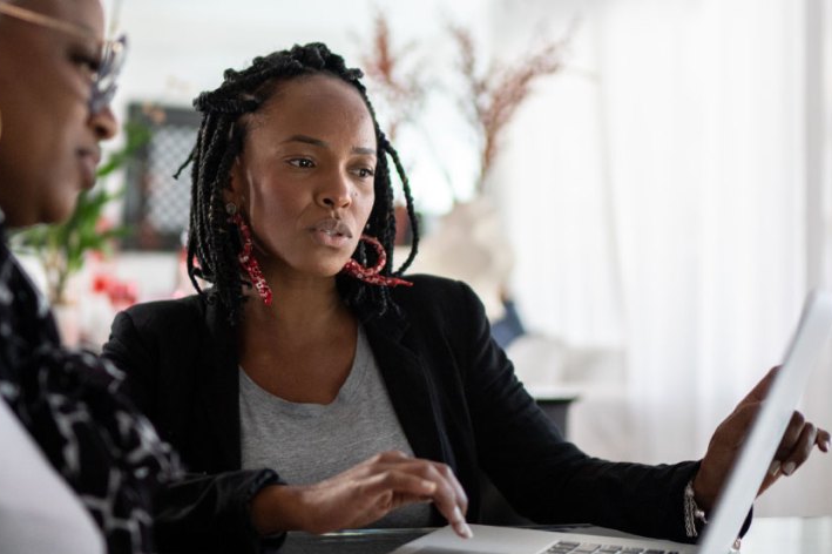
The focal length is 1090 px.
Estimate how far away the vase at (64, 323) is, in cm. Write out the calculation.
Edge pixels: (63, 305), (76, 347)
Actual size ≈ 16.9 cm
Size in the image = √((76 − 63)² + (347 − 305)²) = 44 px
Depth = focal length × actual size ÷ size in the image = 1090 × 16.9 ÷ 44 = 418.7 cm
